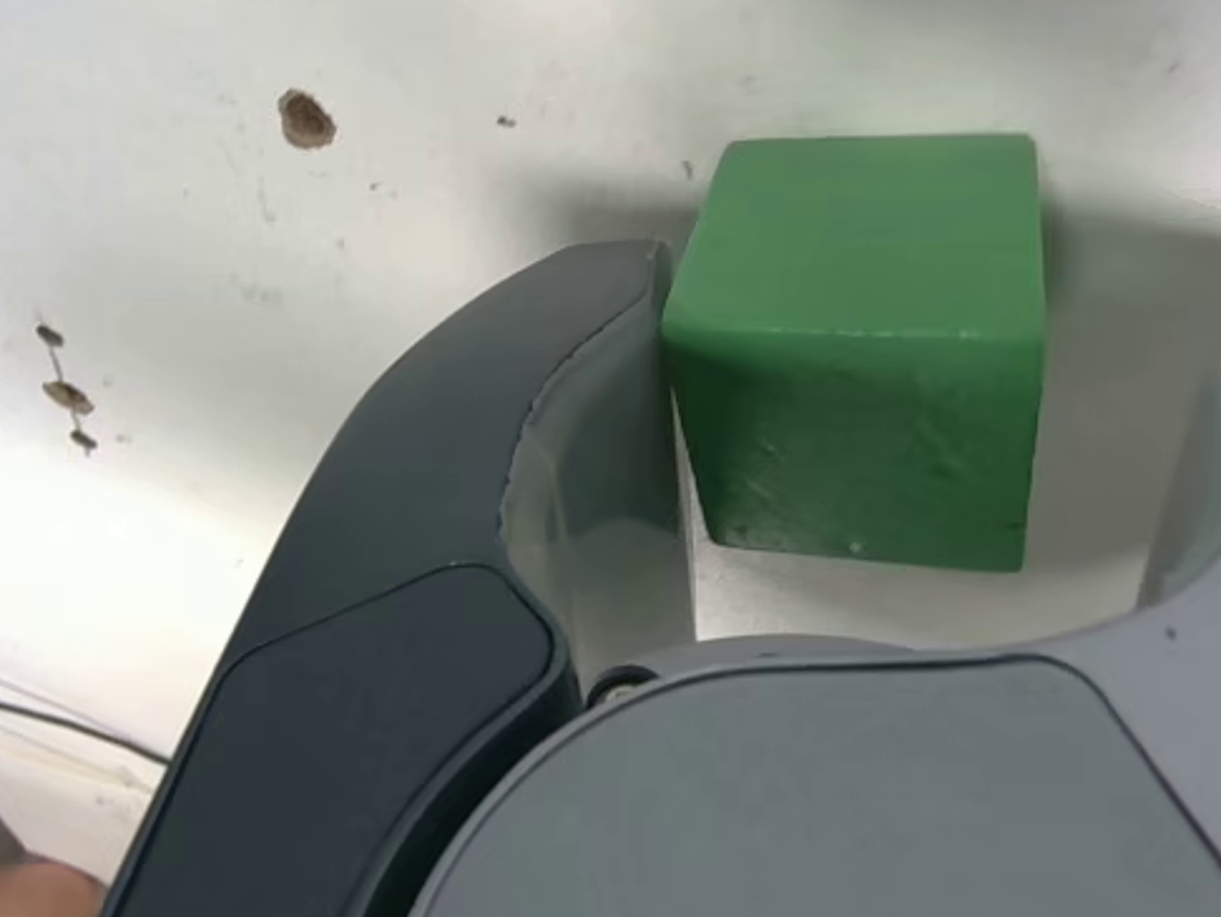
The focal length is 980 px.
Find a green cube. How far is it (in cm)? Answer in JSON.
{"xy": [852, 327], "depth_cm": 10.0}
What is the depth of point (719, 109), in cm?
13.3
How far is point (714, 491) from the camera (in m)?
0.12
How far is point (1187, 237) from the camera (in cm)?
12.8
